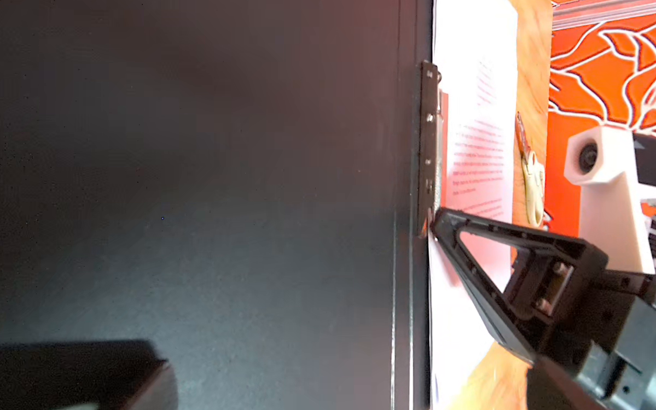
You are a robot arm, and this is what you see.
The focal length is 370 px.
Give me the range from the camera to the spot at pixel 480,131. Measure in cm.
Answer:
30.2 cm
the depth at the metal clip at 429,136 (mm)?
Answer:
217 mm
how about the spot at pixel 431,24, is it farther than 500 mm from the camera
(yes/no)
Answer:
no
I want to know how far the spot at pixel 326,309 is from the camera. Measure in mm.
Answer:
152 mm
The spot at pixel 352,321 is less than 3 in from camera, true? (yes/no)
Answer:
no
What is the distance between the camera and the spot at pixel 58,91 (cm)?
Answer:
7.6 cm
